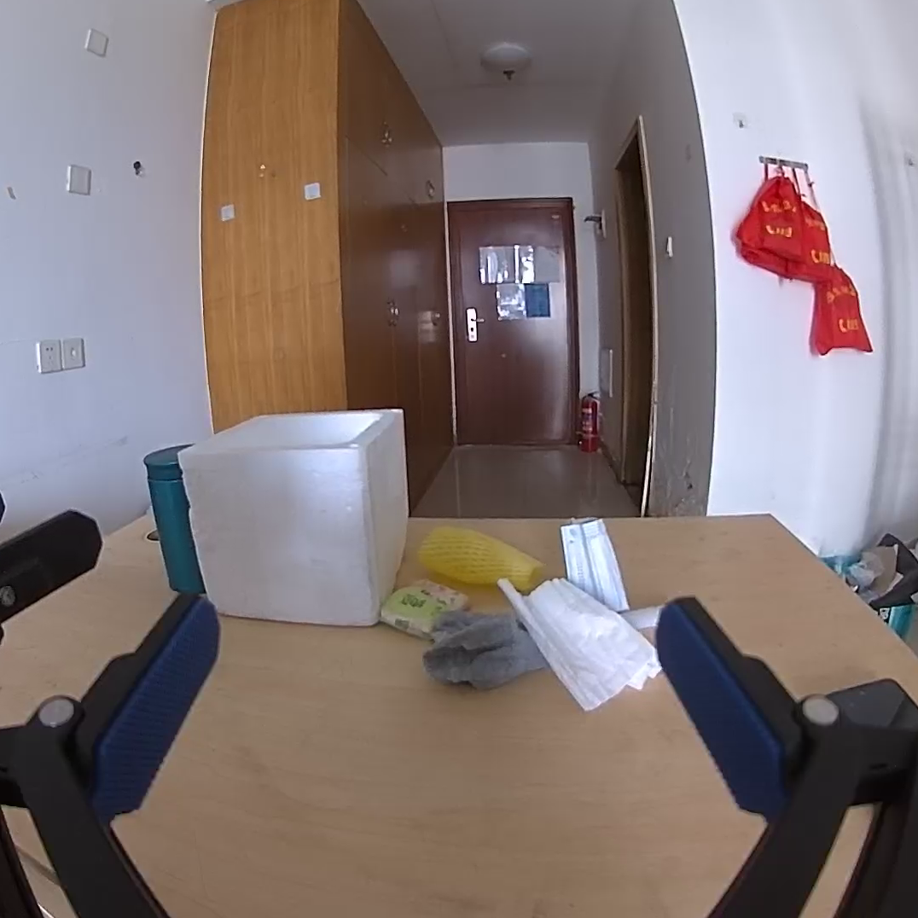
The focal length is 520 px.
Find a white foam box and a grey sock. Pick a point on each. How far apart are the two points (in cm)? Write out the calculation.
White foam box: pixel (300, 521), depth ≈ 40.9 cm
Grey sock: pixel (479, 649), depth ≈ 33.7 cm
Gap across the image ≈ 15.9 cm
Depth gap = 40.9 - 33.7 = 7.2 cm
Distance = sqrt(gap across the image^2 + depth gap^2) = sqrt(15.9^2 + 7.2^2) = 17.5 cm
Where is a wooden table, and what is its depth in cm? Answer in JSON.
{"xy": [420, 790], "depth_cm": 24.9}
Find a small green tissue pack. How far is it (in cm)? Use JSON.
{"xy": [424, 607], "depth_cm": 42.0}
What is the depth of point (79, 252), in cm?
117.0
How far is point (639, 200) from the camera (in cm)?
265.2
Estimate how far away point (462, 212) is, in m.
3.916
